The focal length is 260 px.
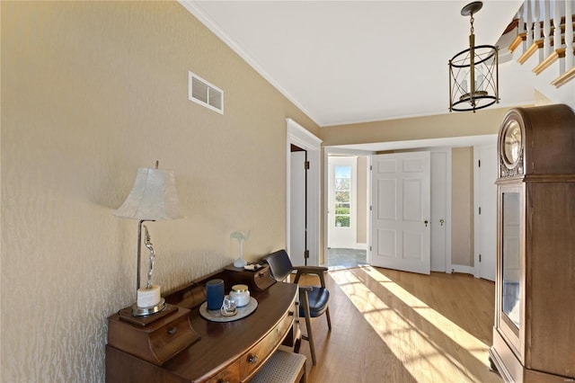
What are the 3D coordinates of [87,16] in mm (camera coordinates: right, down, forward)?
(-820, -717, 1046)

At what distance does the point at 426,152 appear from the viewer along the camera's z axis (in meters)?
4.17

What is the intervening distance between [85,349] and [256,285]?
892 millimetres

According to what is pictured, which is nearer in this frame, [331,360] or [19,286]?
[19,286]

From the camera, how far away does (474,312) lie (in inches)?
112

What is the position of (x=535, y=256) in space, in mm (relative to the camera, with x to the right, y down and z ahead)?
(1490, 391, 1529)

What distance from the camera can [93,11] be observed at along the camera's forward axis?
3.50 feet

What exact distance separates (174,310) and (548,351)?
6.88ft

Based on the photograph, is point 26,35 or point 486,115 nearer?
point 26,35

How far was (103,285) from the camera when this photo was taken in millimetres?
1103

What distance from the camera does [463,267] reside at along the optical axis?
4180 millimetres

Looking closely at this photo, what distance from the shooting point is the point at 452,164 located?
423 centimetres

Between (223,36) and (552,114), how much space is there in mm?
2183

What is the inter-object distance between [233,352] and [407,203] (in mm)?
4014

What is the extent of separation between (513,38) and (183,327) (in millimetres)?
3285

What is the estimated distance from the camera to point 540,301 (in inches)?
59.6

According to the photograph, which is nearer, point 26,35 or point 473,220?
point 26,35

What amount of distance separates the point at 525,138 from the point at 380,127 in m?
2.42

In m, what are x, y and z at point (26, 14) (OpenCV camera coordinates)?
(-0.89, -0.60, 0.87)

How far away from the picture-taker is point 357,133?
4.03 m

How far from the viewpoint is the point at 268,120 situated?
250 cm

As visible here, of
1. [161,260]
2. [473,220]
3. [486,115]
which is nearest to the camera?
[161,260]

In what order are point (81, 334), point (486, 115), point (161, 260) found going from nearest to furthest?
1. point (81, 334)
2. point (161, 260)
3. point (486, 115)
